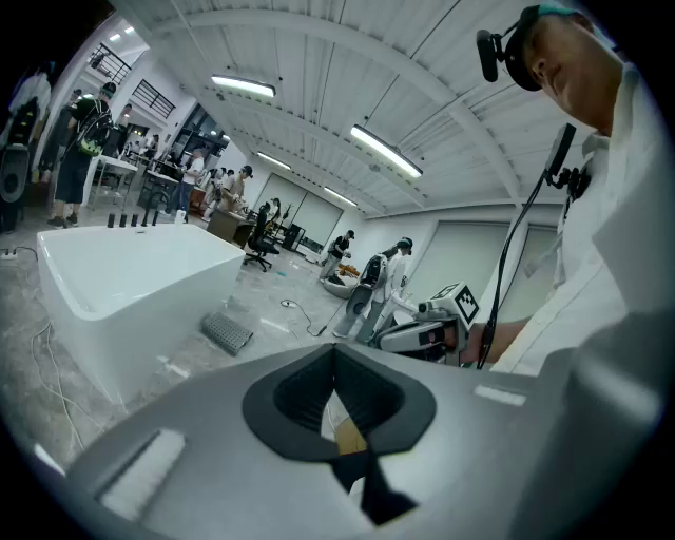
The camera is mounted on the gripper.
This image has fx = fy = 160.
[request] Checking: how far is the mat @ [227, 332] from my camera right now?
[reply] 42.0 in
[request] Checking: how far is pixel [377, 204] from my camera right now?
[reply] 187.0 in
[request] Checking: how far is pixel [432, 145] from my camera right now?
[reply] 64.8 in
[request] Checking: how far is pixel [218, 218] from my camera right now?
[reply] 80.0 in
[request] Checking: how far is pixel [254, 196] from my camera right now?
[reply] 190.7 in
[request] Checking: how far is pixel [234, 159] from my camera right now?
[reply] 191.1 in
